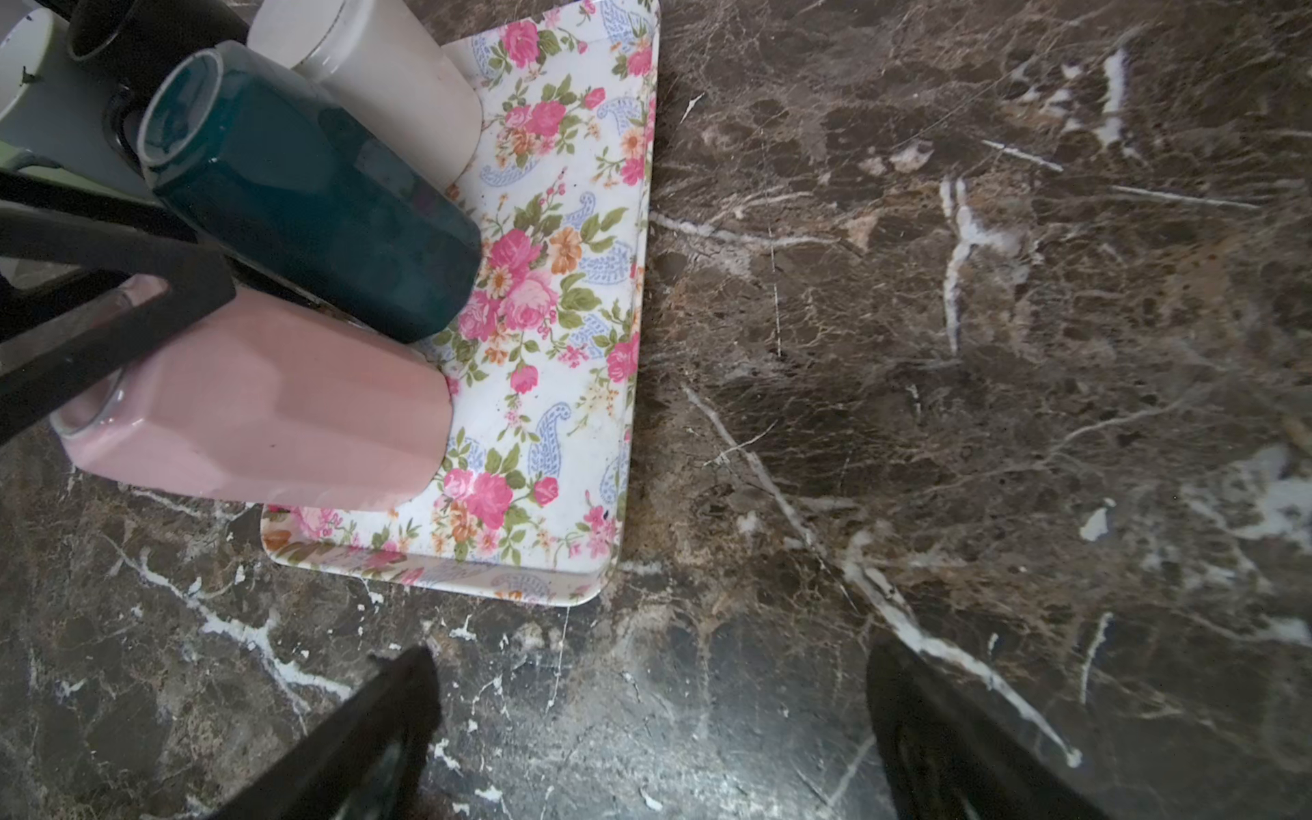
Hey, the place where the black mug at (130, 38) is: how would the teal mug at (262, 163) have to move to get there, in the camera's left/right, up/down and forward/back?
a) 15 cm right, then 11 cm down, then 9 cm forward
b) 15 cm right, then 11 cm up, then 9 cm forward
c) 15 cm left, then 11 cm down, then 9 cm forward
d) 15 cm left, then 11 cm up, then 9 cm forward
d
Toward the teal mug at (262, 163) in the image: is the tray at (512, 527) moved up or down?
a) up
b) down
a
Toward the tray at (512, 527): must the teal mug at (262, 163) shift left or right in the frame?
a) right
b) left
a
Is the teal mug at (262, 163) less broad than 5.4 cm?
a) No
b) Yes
a
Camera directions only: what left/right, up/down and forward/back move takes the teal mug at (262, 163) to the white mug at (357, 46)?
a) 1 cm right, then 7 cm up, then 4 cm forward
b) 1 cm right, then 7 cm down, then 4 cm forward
a
